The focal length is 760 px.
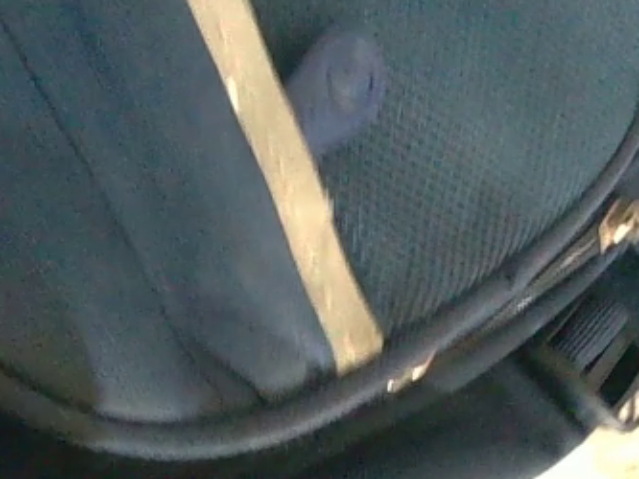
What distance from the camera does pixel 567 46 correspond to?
0.478 feet

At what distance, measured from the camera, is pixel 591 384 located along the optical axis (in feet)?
0.629

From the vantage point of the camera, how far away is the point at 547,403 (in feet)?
0.610

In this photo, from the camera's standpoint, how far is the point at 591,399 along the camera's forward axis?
190mm

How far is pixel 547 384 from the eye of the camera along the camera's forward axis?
0.187 metres

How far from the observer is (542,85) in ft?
0.465

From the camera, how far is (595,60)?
151 mm

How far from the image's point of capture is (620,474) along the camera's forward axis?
0.326 metres

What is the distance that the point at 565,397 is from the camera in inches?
7.39
